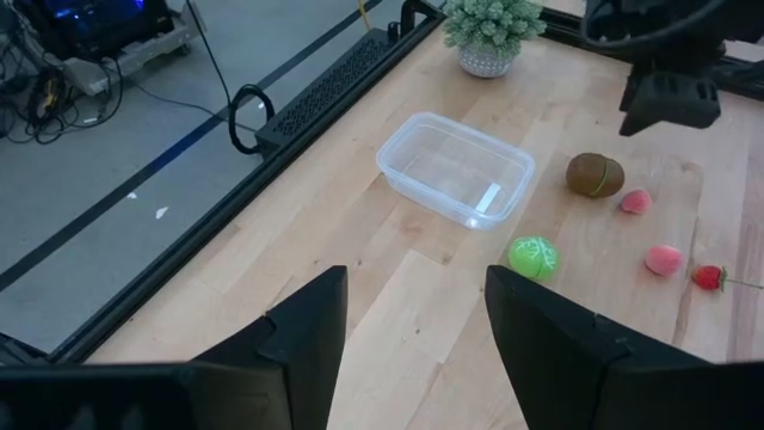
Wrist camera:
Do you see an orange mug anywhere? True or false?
False

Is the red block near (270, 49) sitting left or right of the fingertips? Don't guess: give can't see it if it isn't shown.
can't see it

